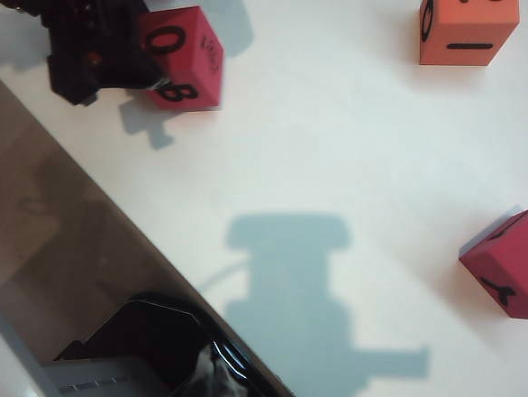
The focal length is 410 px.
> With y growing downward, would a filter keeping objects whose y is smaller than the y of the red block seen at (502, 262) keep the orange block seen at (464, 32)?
yes
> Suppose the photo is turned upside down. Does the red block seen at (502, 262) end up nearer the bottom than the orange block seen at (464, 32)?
no
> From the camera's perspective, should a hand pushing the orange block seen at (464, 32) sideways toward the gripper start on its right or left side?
right
